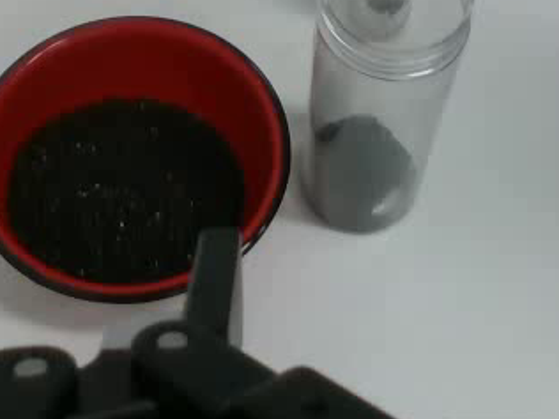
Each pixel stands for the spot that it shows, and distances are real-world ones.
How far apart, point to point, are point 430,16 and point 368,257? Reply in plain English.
The straight-line distance between point 430,16 and point 368,257 is 180 mm.
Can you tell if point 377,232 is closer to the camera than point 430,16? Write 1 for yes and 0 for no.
0
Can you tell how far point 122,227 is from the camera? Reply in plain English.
The estimated depth of point 122,227 from the camera is 519 mm.
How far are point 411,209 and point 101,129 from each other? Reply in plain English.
The real-world distance between point 411,209 and point 101,129 is approximately 170 mm.
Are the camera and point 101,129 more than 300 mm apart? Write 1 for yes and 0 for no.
1
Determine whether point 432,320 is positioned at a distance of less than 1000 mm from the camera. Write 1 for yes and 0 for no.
1
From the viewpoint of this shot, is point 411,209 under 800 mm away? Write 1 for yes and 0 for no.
1
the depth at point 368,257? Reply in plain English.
Along the camera's viewing axis, point 368,257 is 564 mm out.
